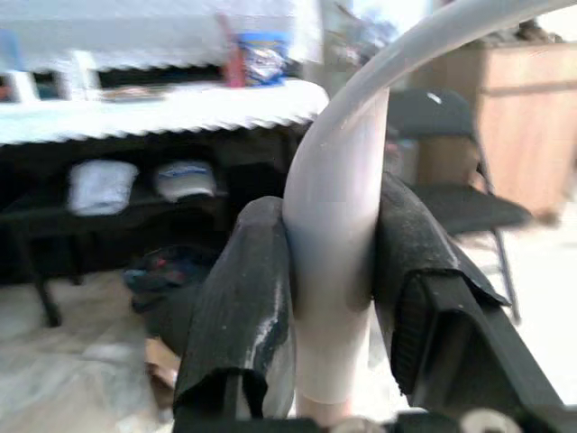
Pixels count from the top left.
Query: So how far away from us is pixel x=347, y=282 in this picture, in centimeters?
Result: 7.9 cm
Query: Say the depth of pixel x=206, y=194. I need it in centimeters.
Result: 104.3 cm
Query: Find the depth of pixel x=506, y=287. I need it in centimeters.
Result: 103.3 cm
Query: From where the camera stands, is pixel x=115, y=200 or pixel x=287, y=229 closer?
Result: Pixel x=287, y=229
Query: how about pixel x=470, y=24, is it farther than 14 cm from the camera
Result: Nope
Query: Depth to pixel x=34, y=389, please. I need it in centimeters.
Result: 93.5 cm
Query: How far from pixel x=347, y=282 is pixel x=506, y=287, in centimeters?
Result: 114.8 cm
